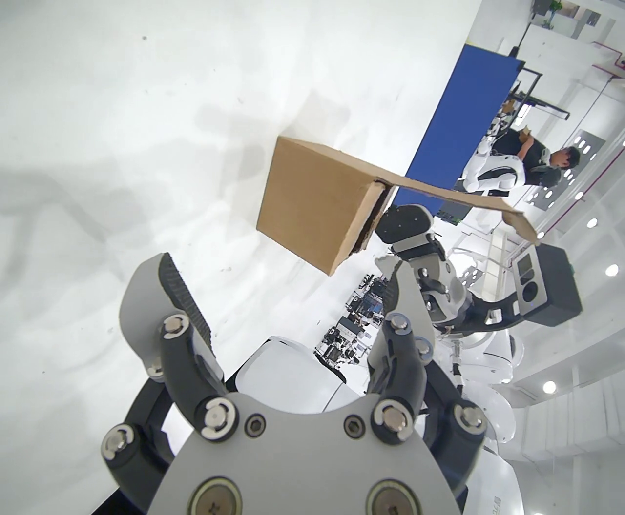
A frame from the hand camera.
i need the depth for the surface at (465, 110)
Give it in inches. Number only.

29.8

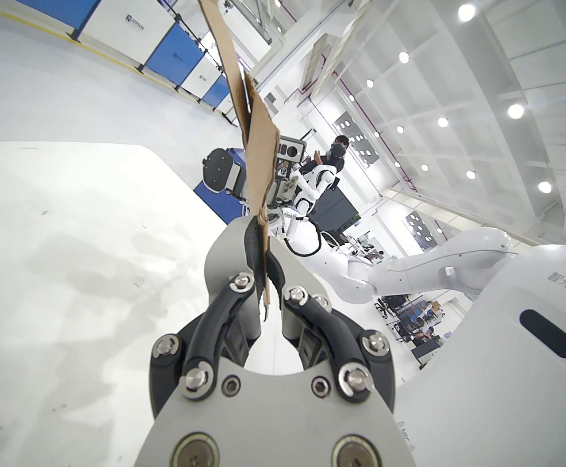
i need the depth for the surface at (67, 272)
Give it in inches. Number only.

10.5

